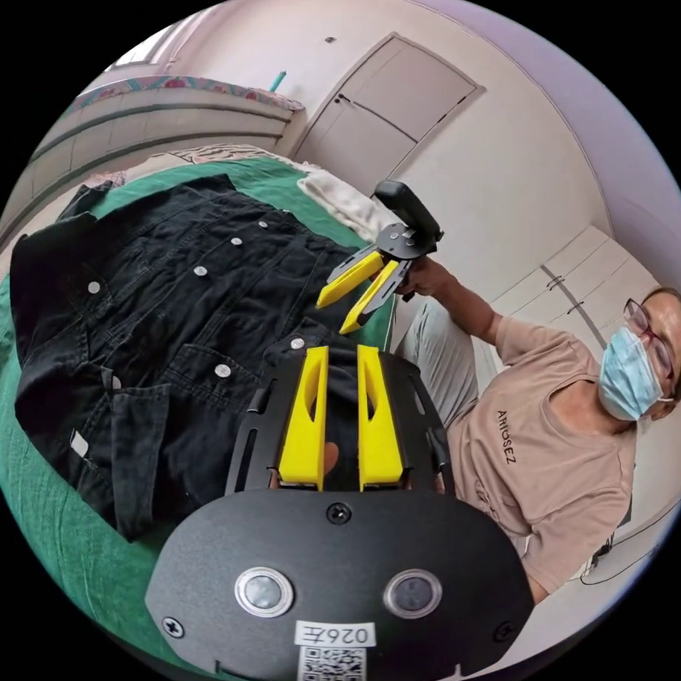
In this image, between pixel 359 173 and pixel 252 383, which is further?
pixel 359 173

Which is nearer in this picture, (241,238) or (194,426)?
(194,426)

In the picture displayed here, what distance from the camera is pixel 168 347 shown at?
0.752ft

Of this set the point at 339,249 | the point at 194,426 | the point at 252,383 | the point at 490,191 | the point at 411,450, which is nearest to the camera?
the point at 411,450

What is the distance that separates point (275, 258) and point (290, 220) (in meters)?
0.185

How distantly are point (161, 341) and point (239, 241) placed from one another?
0.894ft

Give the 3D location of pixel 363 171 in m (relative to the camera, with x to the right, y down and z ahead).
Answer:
(0.247, -1.918, 1.935)

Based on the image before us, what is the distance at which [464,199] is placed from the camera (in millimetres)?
1686

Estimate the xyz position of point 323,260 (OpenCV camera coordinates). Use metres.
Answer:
(-0.044, -0.205, 0.514)

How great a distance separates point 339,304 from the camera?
0.456m

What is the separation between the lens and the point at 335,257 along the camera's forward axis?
54.4cm

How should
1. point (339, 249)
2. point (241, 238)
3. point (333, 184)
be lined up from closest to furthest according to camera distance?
point (241, 238)
point (339, 249)
point (333, 184)

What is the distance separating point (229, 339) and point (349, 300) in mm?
277

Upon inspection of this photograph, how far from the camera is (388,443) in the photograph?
0.070 metres

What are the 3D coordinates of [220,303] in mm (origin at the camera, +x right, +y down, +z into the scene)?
(-196, -63, 310)

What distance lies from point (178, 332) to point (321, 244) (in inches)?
16.90

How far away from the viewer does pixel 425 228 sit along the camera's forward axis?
10.01 inches

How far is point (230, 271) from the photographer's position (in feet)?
1.160

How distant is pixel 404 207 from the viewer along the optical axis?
0.218 m

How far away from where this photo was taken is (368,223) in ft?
2.676

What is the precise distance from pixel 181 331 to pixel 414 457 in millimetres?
322

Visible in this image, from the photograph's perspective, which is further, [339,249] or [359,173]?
[359,173]
